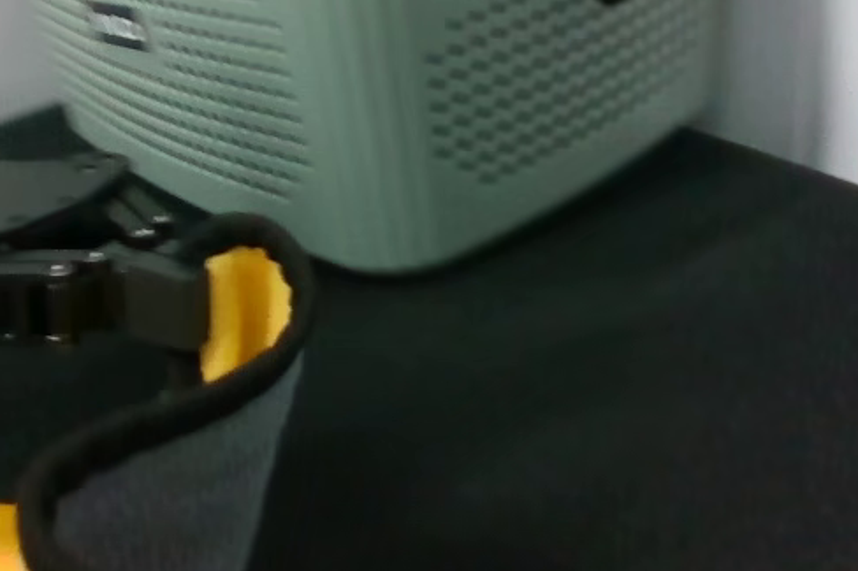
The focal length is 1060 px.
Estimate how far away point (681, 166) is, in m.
0.496
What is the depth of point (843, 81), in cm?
48.9
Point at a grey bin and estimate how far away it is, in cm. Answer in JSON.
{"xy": [364, 72], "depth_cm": 39.7}
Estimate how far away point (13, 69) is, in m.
0.720
